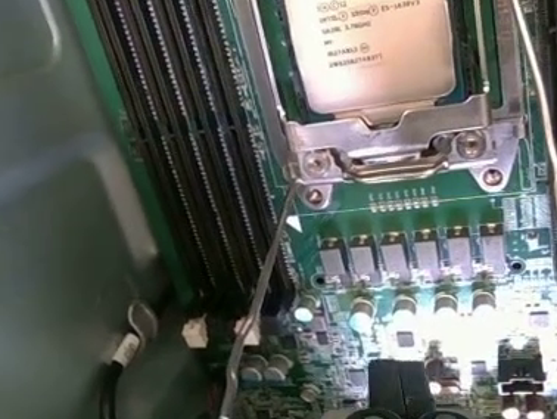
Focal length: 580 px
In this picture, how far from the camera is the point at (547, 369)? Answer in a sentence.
It's 19.5 centimetres away.

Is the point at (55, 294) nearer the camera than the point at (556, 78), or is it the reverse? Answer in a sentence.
The point at (556, 78) is closest.

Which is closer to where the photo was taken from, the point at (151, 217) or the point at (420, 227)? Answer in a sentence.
That's the point at (420, 227).

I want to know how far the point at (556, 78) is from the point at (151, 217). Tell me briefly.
14.2 centimetres or so.

